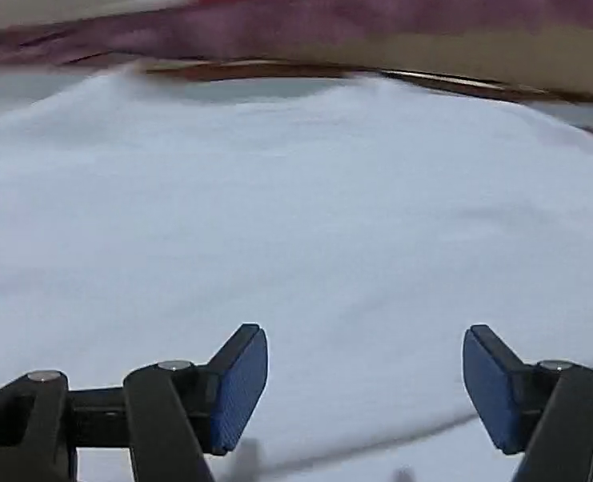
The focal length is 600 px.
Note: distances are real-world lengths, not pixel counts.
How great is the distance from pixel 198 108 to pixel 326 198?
0.395 ft

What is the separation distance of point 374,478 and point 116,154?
0.253 m

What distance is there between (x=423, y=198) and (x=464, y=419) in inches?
5.89

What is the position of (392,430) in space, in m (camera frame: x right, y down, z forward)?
(0.038, 0.078, 0.236)

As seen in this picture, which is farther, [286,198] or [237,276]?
[286,198]

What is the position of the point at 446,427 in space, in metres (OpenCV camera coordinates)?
(0.061, 0.079, 0.237)

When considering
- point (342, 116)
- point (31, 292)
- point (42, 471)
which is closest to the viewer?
point (42, 471)

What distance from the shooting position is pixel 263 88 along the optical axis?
42.2cm

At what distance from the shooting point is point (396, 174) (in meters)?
0.366

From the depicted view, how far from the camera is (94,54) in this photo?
38.0 cm

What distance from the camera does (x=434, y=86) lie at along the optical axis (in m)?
0.461

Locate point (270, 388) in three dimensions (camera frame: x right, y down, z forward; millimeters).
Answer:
(-12, 63, 251)

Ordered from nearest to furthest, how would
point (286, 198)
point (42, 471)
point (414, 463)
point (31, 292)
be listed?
1. point (42, 471)
2. point (414, 463)
3. point (31, 292)
4. point (286, 198)

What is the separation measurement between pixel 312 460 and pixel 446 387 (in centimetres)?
6.8

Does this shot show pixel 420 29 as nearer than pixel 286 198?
No

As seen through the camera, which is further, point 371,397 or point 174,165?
point 174,165

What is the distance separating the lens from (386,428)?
23.6 centimetres

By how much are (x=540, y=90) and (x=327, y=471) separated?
0.390 metres

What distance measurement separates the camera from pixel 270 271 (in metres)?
0.305

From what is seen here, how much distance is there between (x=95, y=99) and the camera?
1.252 ft

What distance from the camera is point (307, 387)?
25.1cm

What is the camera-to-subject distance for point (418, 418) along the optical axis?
9.46 inches

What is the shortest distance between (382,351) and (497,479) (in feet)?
0.258
